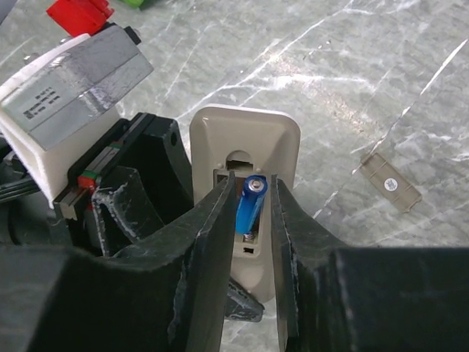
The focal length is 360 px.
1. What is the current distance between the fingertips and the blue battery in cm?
1.7 cm
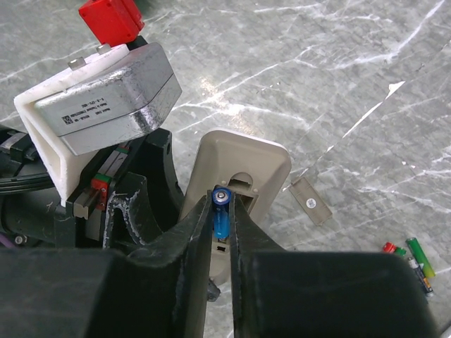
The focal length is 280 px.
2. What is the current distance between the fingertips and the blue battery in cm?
0.4 cm
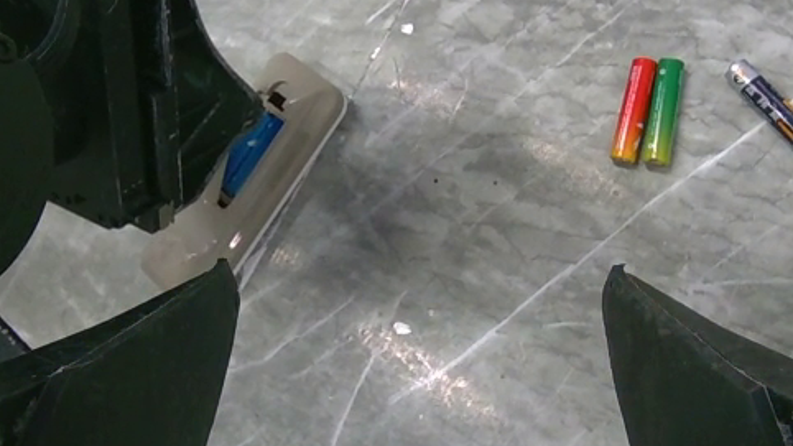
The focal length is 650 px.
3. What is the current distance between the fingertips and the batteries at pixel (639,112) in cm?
15.0 cm
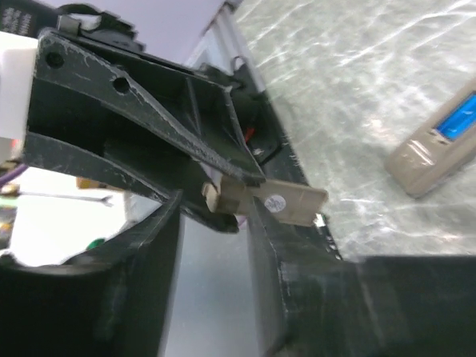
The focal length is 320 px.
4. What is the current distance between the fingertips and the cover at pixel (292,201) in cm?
3.9 cm
